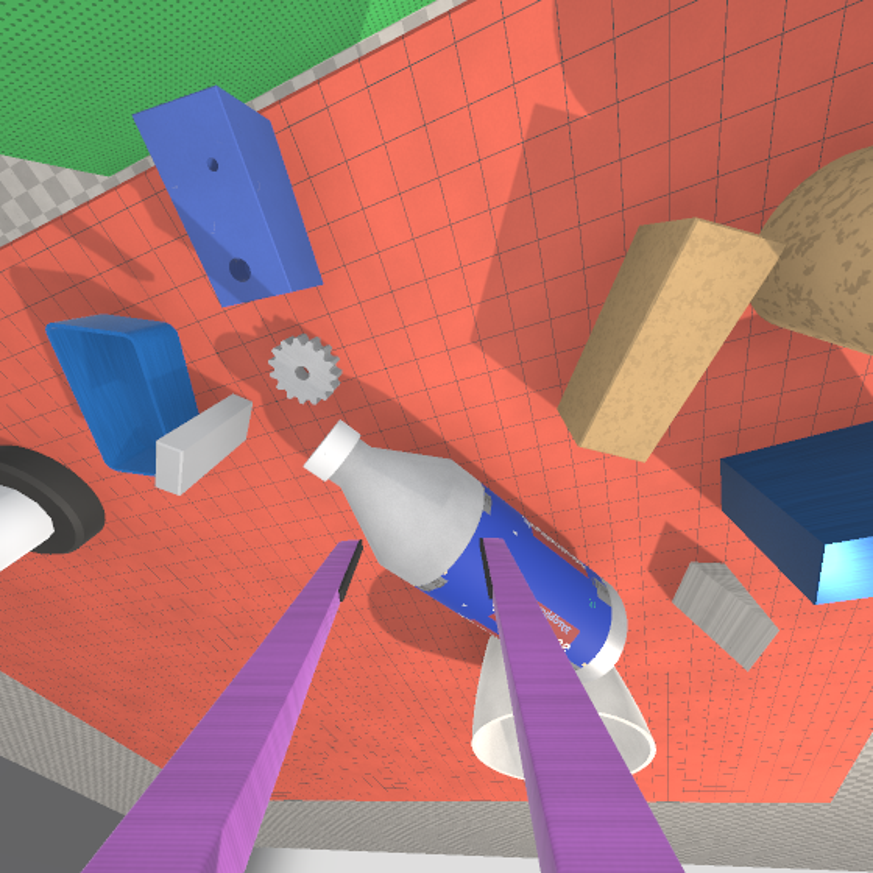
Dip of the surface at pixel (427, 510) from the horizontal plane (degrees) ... 50°
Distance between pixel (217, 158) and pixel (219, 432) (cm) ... 11.9 cm
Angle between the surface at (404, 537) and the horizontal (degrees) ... 30°
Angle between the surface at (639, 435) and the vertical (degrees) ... 90°
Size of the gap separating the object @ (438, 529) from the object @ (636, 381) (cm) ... 5.3 cm
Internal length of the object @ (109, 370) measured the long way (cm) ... 8.4 cm
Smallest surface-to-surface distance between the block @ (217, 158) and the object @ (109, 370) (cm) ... 5.8 cm
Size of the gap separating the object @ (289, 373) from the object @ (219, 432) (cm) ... 2.7 cm
